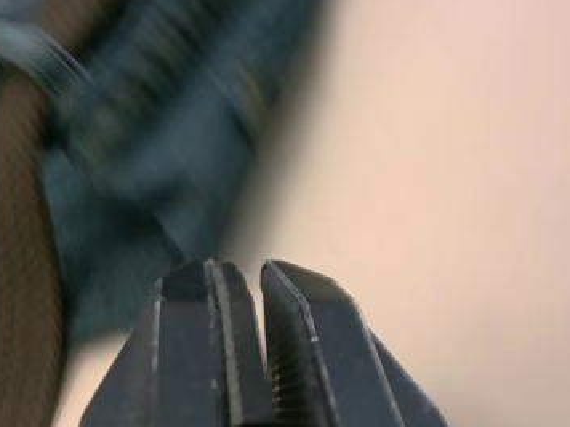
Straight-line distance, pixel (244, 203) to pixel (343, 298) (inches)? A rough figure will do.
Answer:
They're about 4 inches apart.
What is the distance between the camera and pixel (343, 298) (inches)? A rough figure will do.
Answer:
Roughly 3 inches.
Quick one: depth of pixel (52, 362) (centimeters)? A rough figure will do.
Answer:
About 19 centimeters from the camera.
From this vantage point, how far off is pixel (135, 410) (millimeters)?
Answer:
60 millimeters from the camera.
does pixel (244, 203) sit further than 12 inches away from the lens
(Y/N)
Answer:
N.
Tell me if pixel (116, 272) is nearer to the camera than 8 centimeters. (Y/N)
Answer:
N.
